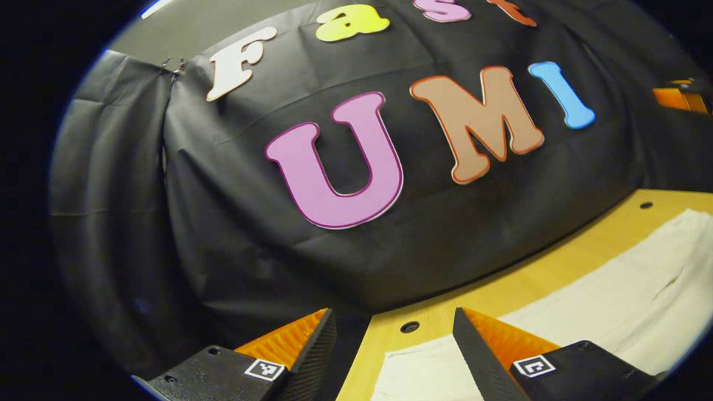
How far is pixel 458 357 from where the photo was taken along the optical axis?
12.58 inches

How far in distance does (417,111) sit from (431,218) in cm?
28.8

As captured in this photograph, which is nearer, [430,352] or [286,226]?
[430,352]

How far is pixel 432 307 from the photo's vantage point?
0.57 meters

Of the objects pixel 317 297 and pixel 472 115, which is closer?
pixel 472 115

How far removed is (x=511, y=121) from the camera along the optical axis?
47.1 centimetres

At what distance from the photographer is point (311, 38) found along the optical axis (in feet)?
1.95

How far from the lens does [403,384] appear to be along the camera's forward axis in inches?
12.30

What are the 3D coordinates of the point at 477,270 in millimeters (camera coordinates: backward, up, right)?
(-537, -212, 316)

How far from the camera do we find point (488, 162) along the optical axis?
18.98 inches

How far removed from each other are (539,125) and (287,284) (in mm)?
845

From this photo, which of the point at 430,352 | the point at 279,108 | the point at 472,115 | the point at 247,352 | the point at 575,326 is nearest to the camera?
the point at 247,352

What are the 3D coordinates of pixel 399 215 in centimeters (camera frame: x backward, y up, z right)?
(-52.0, -3.7, 9.5)

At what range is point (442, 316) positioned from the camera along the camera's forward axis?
0.51 metres

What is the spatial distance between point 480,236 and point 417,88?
0.45m

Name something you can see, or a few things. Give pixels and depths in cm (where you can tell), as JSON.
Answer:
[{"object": "wooden table", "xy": [513, 285], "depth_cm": 47.4}, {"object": "white trousers", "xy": [609, 299]}]

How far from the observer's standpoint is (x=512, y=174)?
47.9cm

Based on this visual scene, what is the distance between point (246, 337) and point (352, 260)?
48.5 centimetres
